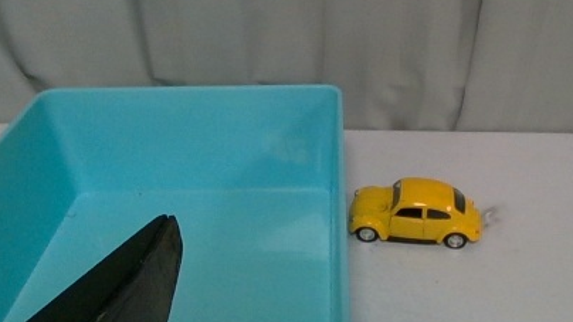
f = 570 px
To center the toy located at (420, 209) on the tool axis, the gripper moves 1.8 inches right and 8.6 inches down.
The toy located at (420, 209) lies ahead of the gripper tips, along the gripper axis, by 10.0 inches.
